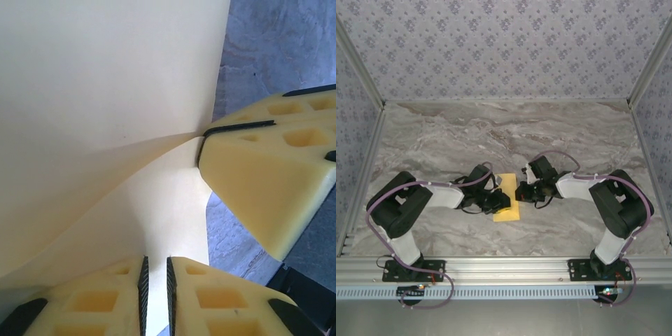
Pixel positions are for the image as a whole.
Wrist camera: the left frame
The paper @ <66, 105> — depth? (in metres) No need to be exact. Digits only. 0.05
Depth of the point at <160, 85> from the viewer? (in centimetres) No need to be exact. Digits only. 7
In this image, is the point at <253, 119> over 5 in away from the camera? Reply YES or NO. NO
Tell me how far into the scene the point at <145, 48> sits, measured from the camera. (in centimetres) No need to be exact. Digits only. 6
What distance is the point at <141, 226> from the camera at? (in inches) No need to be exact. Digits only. 3
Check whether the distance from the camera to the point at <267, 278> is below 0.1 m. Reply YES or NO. NO
